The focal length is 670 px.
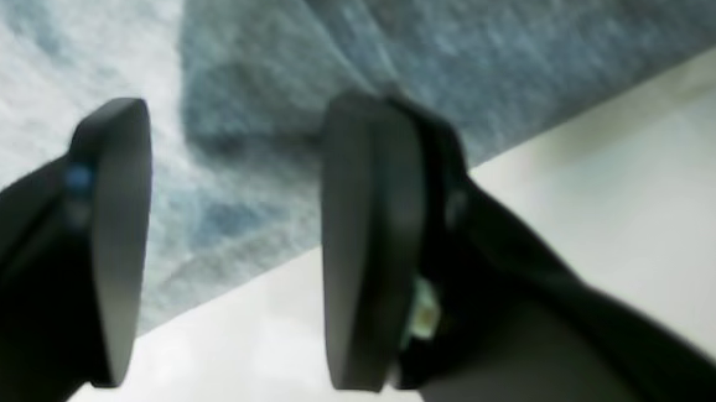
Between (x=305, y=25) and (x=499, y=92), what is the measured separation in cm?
4.6

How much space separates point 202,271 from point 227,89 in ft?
0.16

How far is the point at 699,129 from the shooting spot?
173 millimetres

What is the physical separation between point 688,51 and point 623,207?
0.133 ft

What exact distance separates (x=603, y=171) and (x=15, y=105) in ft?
0.46

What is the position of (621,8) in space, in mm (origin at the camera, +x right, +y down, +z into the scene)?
(54, -41, 150)

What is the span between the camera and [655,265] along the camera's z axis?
0.610 feet

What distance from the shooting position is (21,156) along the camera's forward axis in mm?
148

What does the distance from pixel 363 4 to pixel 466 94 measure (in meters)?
0.03

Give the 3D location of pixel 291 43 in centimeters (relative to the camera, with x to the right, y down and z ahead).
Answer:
(-1.4, -3.3, 14.0)

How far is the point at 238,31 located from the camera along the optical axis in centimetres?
13.8

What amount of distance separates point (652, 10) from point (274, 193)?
9.1cm

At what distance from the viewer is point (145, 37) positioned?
0.451 ft

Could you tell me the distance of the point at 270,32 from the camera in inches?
5.45

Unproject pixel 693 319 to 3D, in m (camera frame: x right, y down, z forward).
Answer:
(0.088, 0.031, 0.194)

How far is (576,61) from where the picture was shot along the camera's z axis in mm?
154

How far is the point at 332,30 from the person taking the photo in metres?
0.14

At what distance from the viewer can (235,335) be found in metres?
0.18
